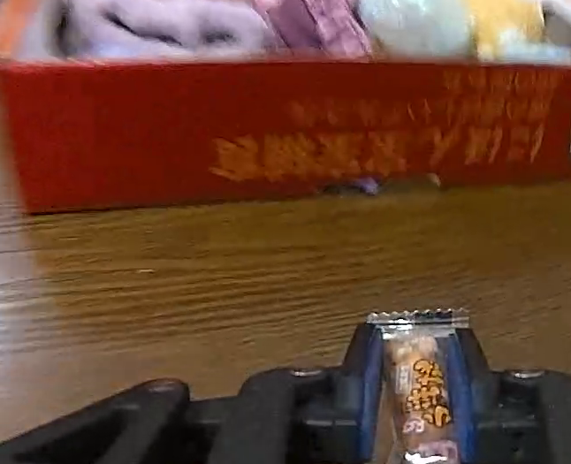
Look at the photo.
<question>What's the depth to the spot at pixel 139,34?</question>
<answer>32.5 centimeters.</answer>
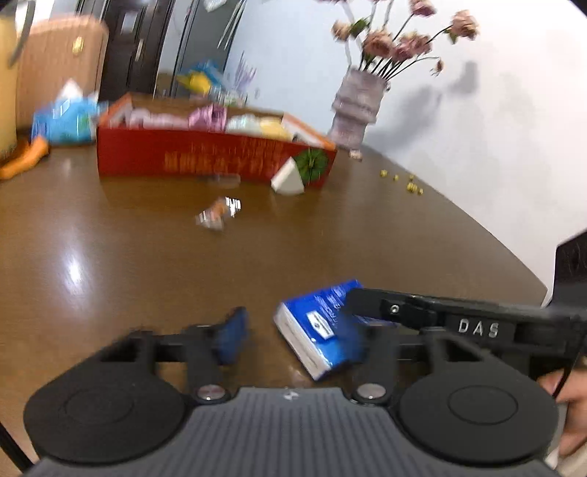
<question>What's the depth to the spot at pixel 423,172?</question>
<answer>75.6 centimeters.</answer>
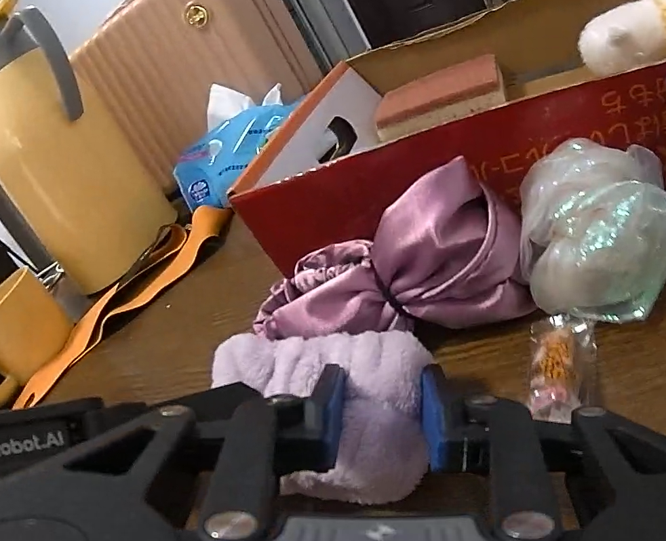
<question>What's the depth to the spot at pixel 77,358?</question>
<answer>38.5 centimeters.</answer>
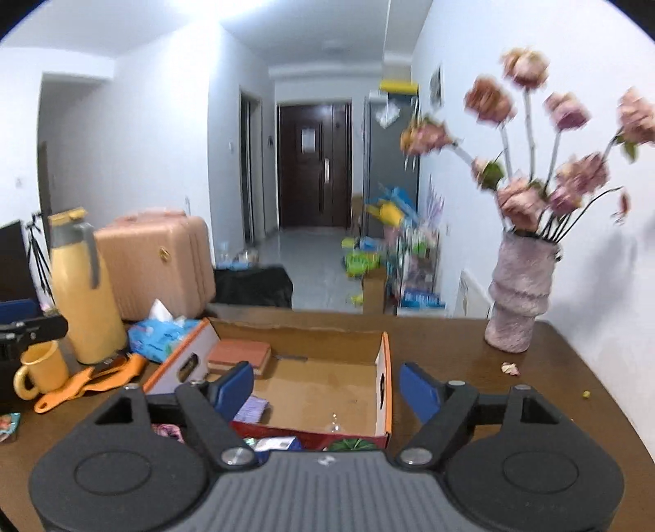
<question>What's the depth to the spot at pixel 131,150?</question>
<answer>241.5 centimeters.</answer>
